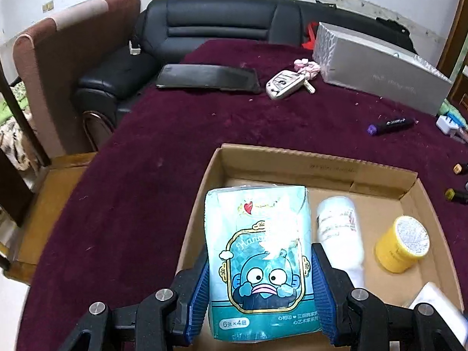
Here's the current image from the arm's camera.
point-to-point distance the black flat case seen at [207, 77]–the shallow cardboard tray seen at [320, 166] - 235 millimetres
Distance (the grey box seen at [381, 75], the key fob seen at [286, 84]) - 194 millimetres
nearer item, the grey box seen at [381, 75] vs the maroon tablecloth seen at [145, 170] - The maroon tablecloth
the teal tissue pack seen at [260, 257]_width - 44 millimetres
